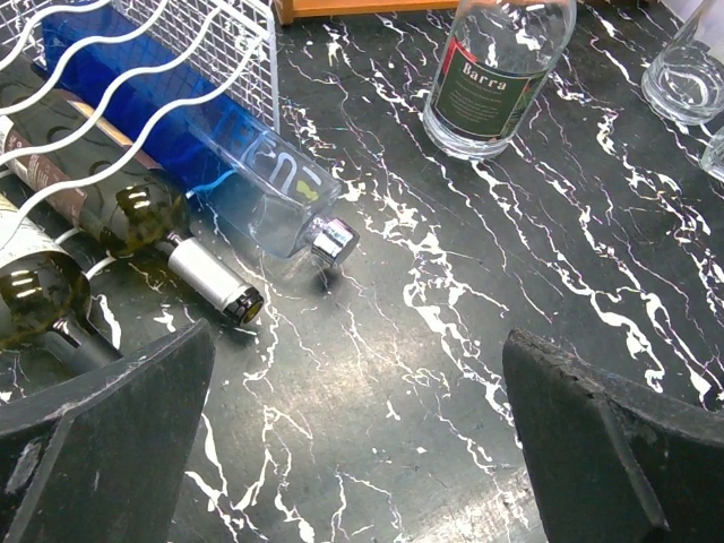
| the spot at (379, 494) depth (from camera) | 341 mm |
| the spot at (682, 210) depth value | 493 mm |
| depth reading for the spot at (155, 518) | 109 mm |
